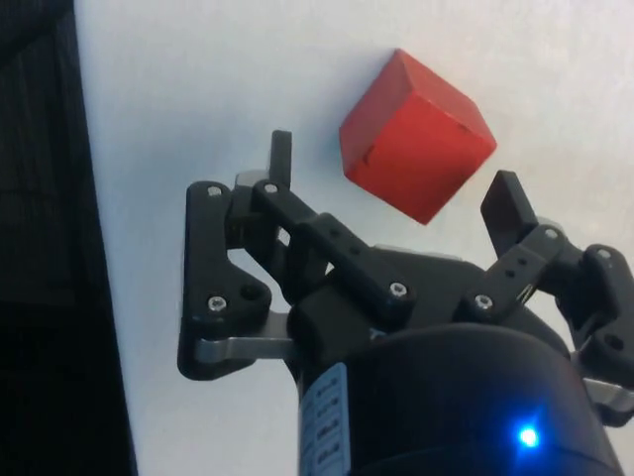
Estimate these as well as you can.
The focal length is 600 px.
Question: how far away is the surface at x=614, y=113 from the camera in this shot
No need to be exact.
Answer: 31 centimeters

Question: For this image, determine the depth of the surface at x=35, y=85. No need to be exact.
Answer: 105 centimeters

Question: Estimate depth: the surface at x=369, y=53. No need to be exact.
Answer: 29 centimeters

